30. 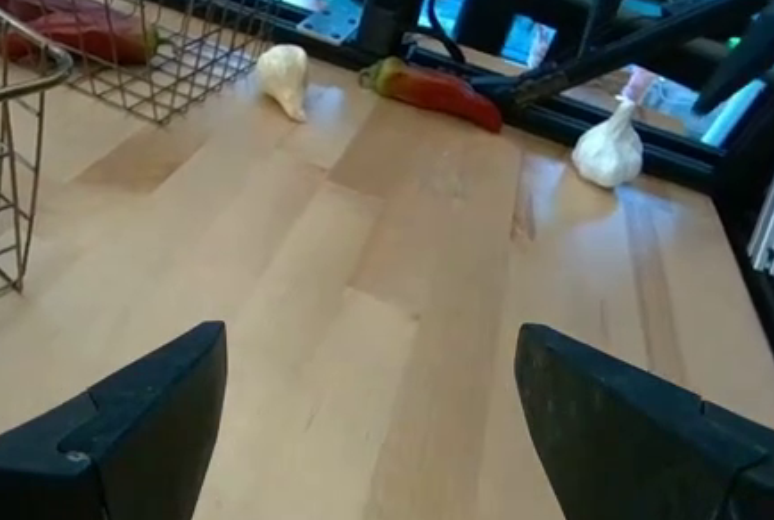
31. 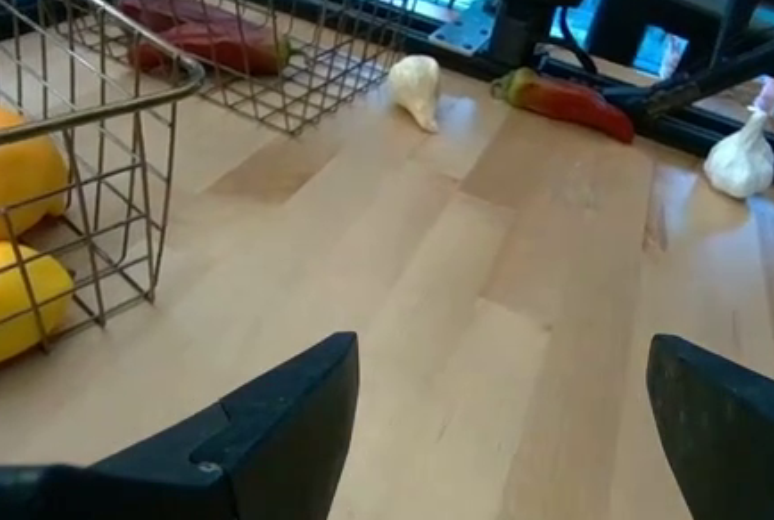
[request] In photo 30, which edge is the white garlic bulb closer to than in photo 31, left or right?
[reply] left
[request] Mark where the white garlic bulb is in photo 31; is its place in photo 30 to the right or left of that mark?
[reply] left
